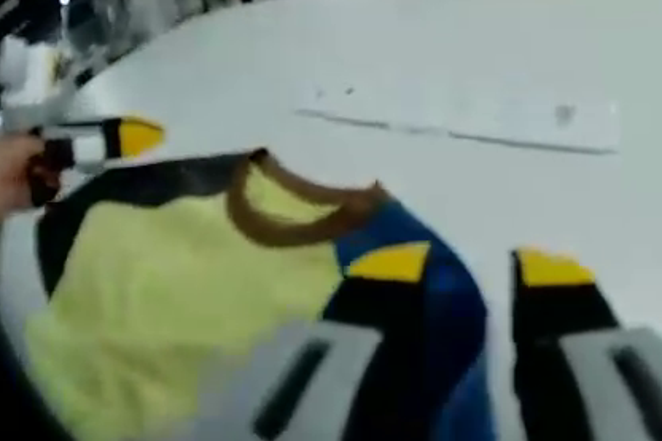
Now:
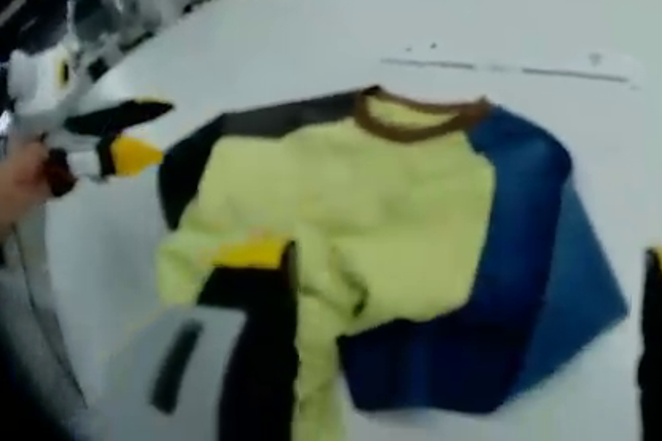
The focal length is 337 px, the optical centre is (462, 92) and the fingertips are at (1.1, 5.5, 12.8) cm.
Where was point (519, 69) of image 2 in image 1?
[447, 133]
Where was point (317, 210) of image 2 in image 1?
[162, 317]
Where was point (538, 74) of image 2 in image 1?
[476, 140]
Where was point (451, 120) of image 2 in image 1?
[328, 216]
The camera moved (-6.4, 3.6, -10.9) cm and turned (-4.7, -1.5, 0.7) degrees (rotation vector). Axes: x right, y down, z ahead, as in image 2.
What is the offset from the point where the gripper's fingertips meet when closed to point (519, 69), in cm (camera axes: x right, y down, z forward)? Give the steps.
Same point in image 1: (447, 133)
Lens distortion: small
Corrected for the turn = (447, 133) rotated by (4.7, 1.5, -0.7) degrees = (456, 105)
Shift in x = 456 − 519 = -63 px
Pixels from centre = 456 − 462 = -6 px
Depth = (focal length × move right − pixels from centre × move ahead) / shift = (337 × (-6.4) − (-6) × (-10.9)) / (-63) = (-2156.8 − 65.4) / (-63) = -2222.2 / (-63) = 35.3 cm
Right of the camera = (x − centre x) × depth / focal length = (519 − 462) × 35.3 / 337 = 6.0 cm
Down from the camera = (y − centre y) × depth / focal length = (69 − 92) × 35.3 / 337 = -2.4 cm
Offset = (right, down, depth) − fingertips = (6.0, -2.4, 35.3) − (1.1, 5.5, 12.8) = (4.9, -7.9, 22.5) cm
Between the fingers? no
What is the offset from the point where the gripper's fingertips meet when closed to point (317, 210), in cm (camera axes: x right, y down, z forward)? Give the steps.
Same point in image 1: (162, 317)
Lens distortion: too large to triangulate
Estimated depth ≈ 22.4 cm
Right of the camera ≈ -10.9 cm
Down from the camera ≈ 8.9 cm
Offset = (right, down, depth) − fingertips = (-10.9, 8.9, 22.4) − (1.1, 5.5, 12.8) = (-12.0, 3.4, 9.6) cm
Between the fingers? no
